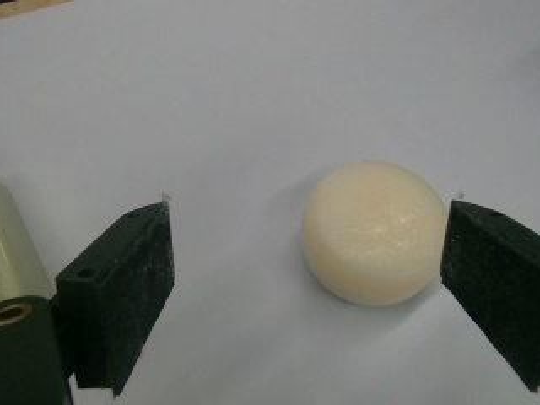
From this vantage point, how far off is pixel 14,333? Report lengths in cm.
5.9 centimetres.

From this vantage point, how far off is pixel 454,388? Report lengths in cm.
15.3 centimetres.

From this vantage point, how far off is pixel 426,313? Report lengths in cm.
17.1 centimetres.

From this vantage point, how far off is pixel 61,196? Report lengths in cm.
20.3 centimetres.

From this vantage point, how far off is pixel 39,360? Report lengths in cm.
5.3 centimetres.

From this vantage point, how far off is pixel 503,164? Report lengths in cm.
22.6 centimetres.

